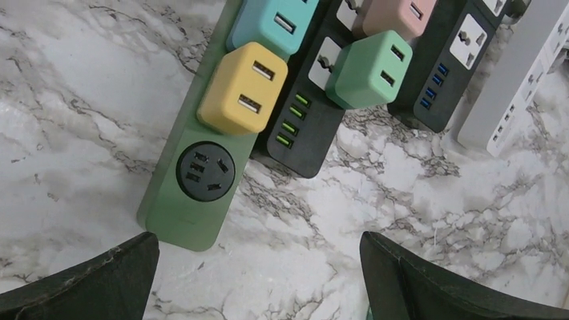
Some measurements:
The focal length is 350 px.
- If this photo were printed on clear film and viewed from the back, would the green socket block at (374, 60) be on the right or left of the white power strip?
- Right
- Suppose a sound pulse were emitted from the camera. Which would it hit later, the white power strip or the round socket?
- The white power strip
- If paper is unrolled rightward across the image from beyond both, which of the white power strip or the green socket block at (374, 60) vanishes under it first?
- The green socket block
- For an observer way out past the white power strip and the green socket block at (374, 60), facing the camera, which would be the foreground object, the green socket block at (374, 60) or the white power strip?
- The white power strip
